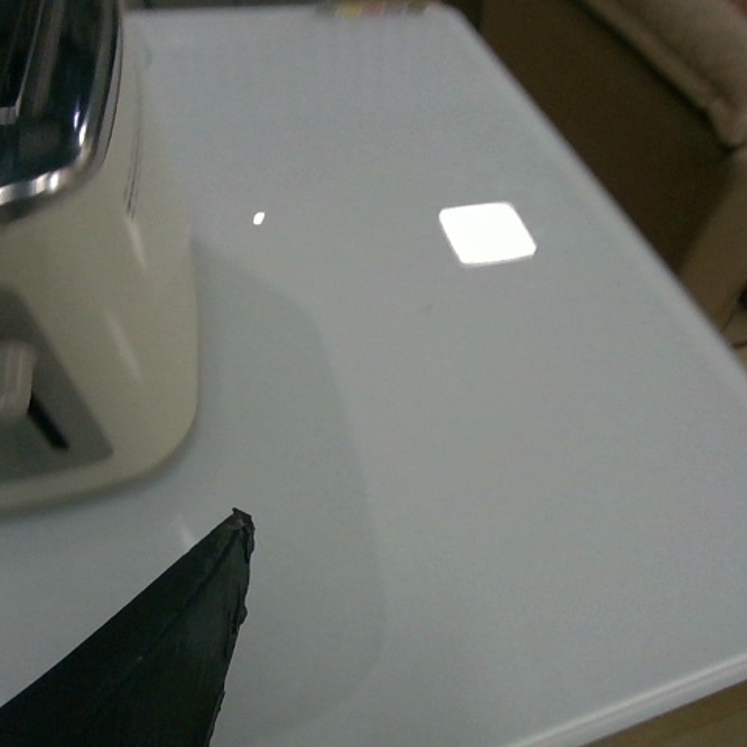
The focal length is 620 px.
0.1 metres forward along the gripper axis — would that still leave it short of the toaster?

Yes.

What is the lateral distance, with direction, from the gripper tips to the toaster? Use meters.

Left by 0.158 metres.

